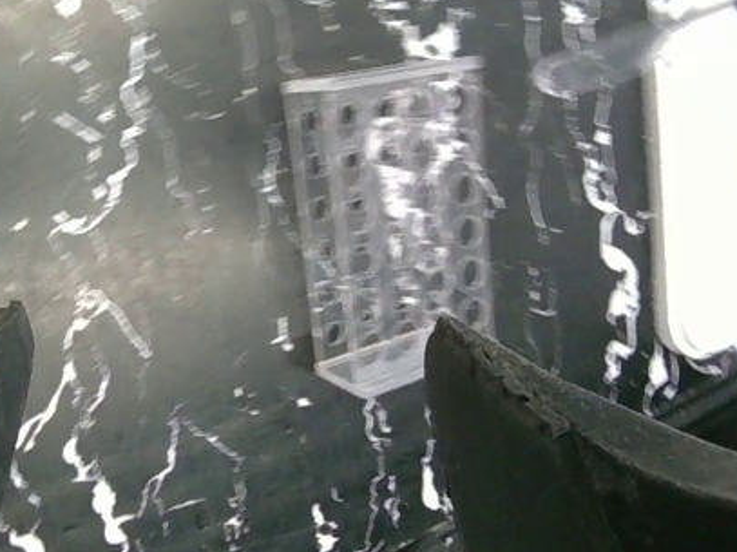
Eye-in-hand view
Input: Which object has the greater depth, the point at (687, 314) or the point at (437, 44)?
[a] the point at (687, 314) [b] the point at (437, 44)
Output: [a] the point at (687, 314)
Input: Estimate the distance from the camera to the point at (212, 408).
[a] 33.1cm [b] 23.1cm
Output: [a] 33.1cm
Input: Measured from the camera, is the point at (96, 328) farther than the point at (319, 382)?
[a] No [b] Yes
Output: [a] No
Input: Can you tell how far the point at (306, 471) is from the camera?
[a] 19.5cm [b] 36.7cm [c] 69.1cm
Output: [b] 36.7cm
